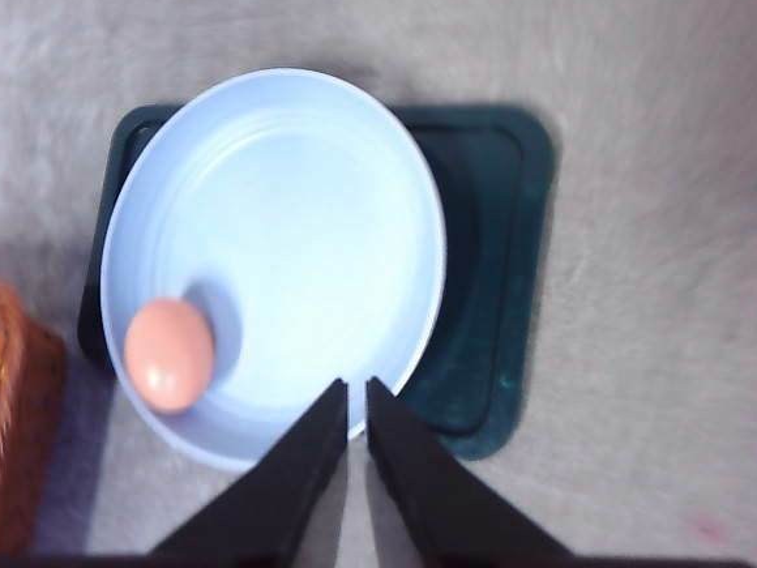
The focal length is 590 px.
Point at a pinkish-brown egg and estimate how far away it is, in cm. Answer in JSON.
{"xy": [167, 351], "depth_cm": 28.9}
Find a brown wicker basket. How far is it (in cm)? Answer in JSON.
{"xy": [28, 378], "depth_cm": 33.3}
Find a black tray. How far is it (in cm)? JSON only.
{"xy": [490, 153], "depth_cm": 27.8}
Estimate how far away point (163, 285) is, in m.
0.340
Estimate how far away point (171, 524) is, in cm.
32.8
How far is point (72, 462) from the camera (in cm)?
36.2
